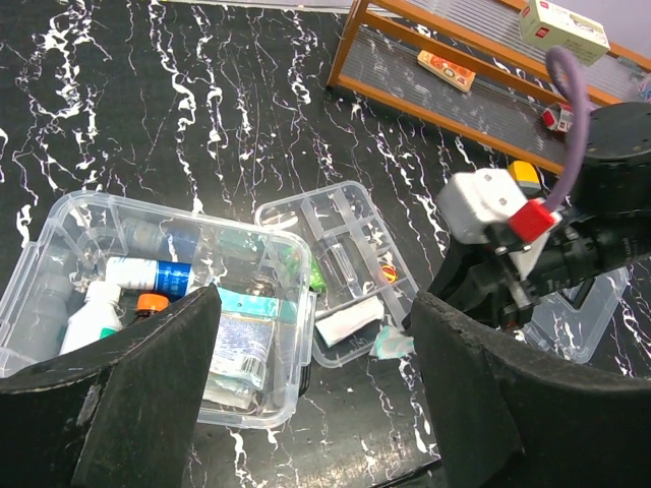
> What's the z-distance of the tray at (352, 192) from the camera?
Around 550 millimetres.
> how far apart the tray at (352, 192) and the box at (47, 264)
Around 364 millimetres.
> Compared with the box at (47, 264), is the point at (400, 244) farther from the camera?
Yes.
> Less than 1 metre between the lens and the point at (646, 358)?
Yes.
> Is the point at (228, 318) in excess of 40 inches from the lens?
No.
